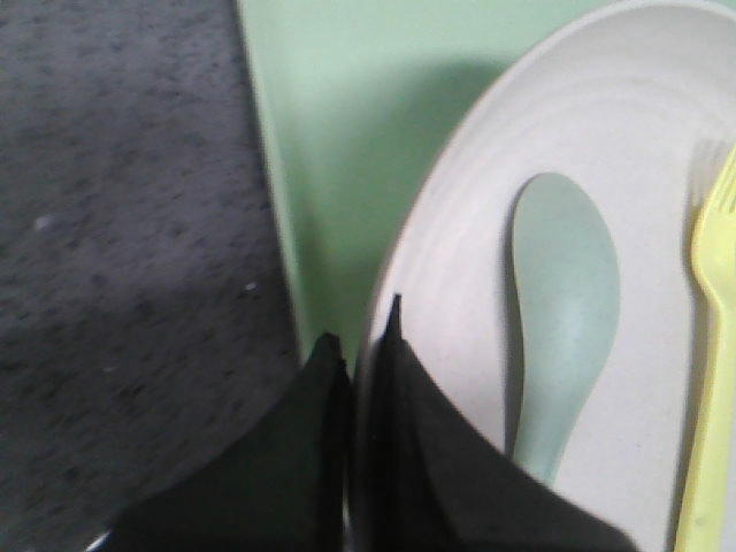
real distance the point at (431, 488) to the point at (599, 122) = 151 mm
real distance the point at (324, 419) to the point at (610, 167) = 146 mm
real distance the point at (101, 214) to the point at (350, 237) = 83 mm
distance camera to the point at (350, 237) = 209 mm
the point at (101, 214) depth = 176 mm
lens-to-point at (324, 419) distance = 87 mm
